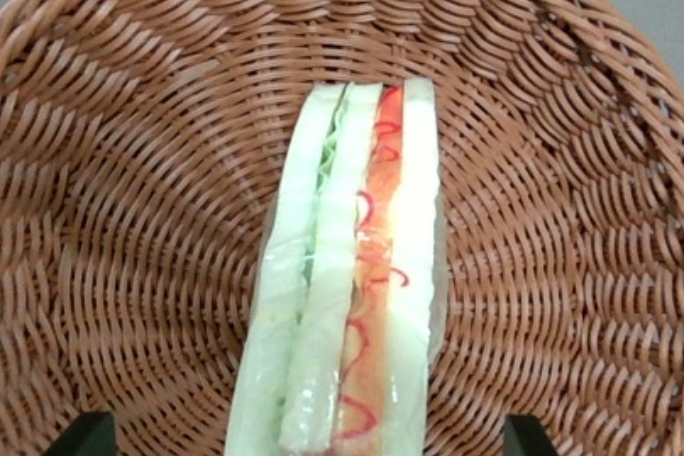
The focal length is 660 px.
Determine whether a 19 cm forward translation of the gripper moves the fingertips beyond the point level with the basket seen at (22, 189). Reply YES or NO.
YES
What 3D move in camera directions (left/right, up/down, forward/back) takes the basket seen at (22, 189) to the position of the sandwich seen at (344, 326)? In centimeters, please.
right by 12.2, down by 3.9, back by 6.9
